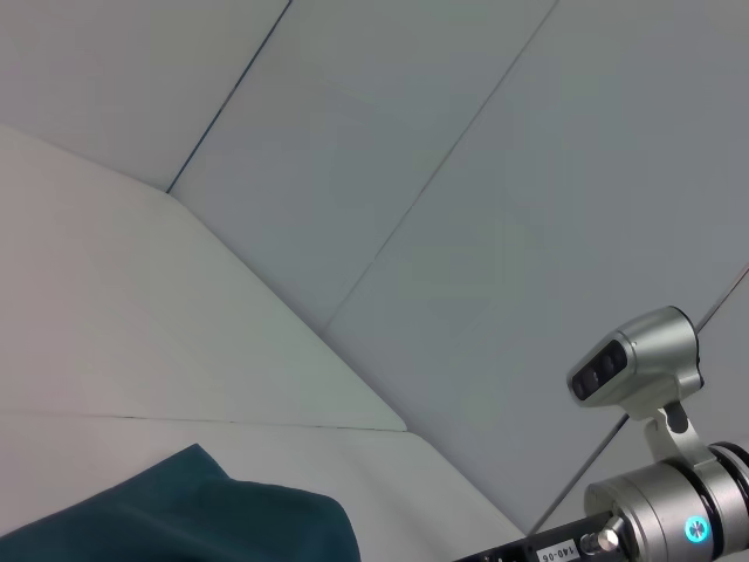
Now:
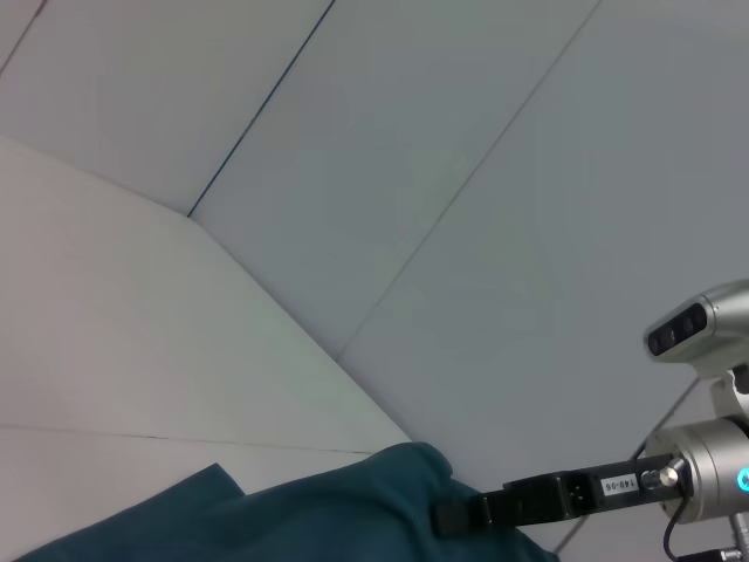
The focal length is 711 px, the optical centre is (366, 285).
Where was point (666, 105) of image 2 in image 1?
[649, 72]
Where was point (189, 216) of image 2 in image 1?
[167, 191]
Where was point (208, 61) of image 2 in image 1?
[183, 32]
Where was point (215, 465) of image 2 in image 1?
[195, 445]
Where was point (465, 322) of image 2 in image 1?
[448, 296]
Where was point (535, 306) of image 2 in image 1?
[519, 278]
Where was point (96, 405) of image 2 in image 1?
[70, 387]
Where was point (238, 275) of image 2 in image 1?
[218, 252]
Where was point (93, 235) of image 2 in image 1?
[66, 213]
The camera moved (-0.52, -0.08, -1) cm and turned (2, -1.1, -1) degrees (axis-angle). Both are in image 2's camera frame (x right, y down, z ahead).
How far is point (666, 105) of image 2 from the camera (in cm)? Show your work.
Match in image 1: (649, 72)
Lens distortion: small
With the camera's turn undone = (649, 72) rotated by (-2, 1.1, 1) degrees = (666, 102)
Parallax in y = 102 - 105 = -3 px, too small to triangulate
Depth by eye: about 83.0 cm
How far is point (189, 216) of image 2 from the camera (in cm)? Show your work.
Match in image 1: (167, 191)
Lens distortion: small
With the camera's turn undone = (167, 191) rotated by (-2, 1.1, 1) degrees = (184, 213)
Parallax in x = 184 - 189 = -5 px, too small to triangulate
Depth by eye: about 117.6 cm
